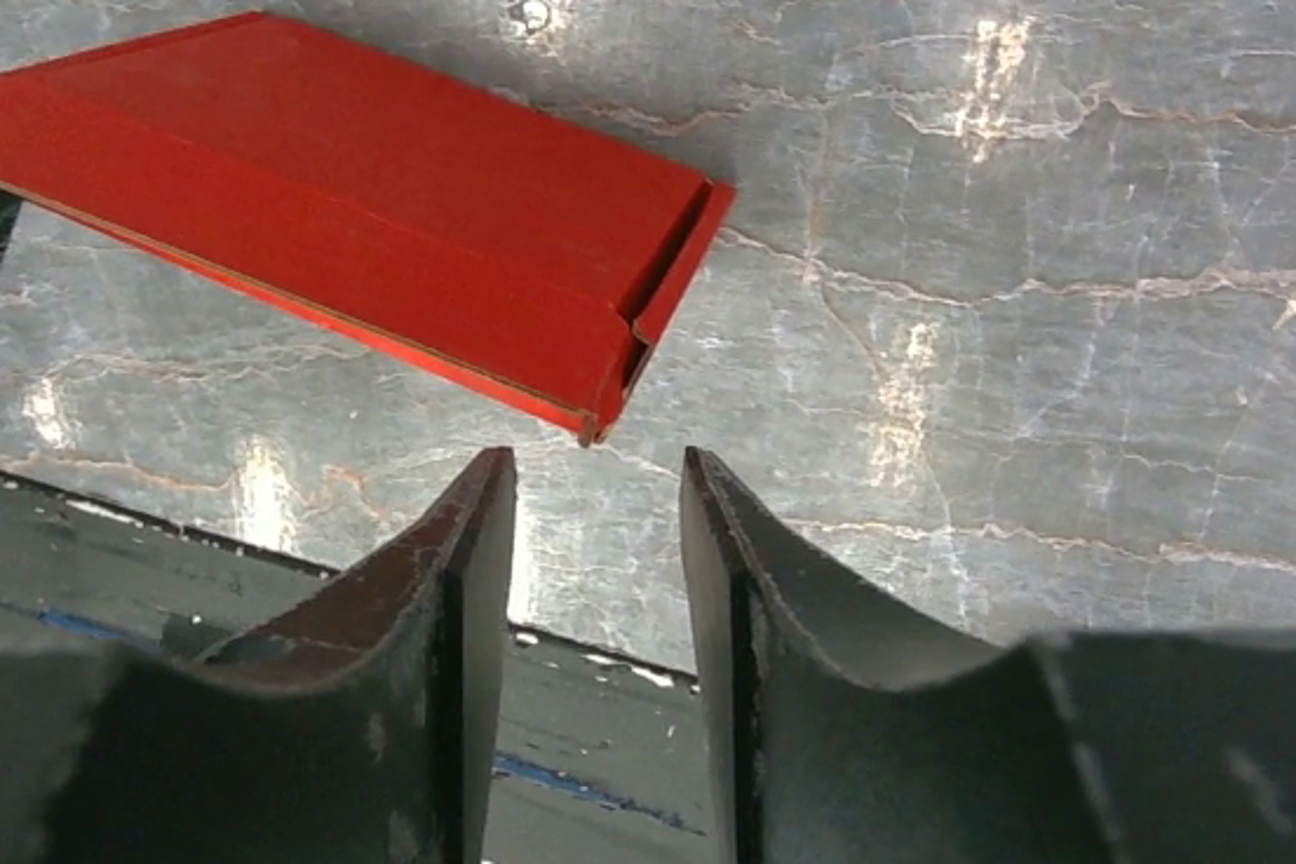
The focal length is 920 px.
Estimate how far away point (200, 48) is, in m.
0.20
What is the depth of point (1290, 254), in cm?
19.3
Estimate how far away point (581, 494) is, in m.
0.27
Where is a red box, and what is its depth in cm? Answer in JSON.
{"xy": [501, 245], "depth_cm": 16.4}
